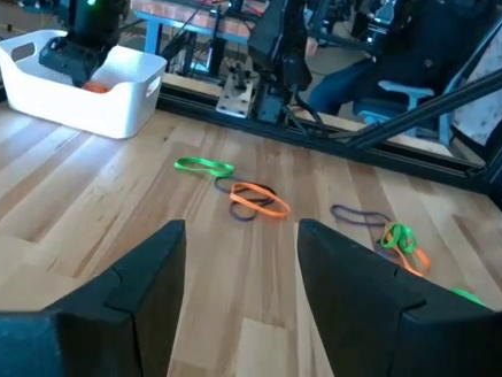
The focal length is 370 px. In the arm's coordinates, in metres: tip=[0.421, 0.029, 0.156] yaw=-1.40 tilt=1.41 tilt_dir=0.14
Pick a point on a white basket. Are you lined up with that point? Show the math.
White basket: at (112, 114)
Going straight down, the gripper lands: below the picture
Offset right in the picture: about -0.117 m
Offset up in the picture: about 0.351 m
Picture right, in the arm's axes = (cos(yaw), sin(yaw)) = (cos(-1.40), sin(-1.40)) = (0.170, -0.985)
Picture up, in the arm's axes = (-sin(yaw), cos(yaw)) = (0.985, 0.170)
Move = offset right * picture right + offset up * picture up = -0.117 * (0.170, -0.985) + 0.351 * (0.985, 0.170) = (0.326, 0.175) m
Goal = tip + move = (0.421, 0.029) + (0.326, 0.175) = (0.747, 0.204) m
Length of the move = sqrt(0.326^2 + 0.175^2) = 0.370 m
Lined up (within 0.02 m)? 0.370 >= 0.02, so no
